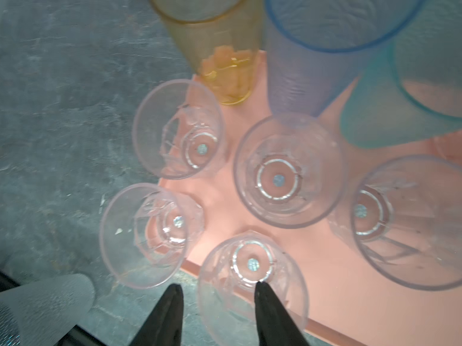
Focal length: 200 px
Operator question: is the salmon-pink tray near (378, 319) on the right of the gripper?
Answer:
yes
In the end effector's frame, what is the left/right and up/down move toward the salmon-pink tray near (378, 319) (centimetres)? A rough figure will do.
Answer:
right by 17 centimetres, down by 13 centimetres
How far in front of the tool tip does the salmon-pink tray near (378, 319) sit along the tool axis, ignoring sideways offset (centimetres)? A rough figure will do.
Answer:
6 centimetres
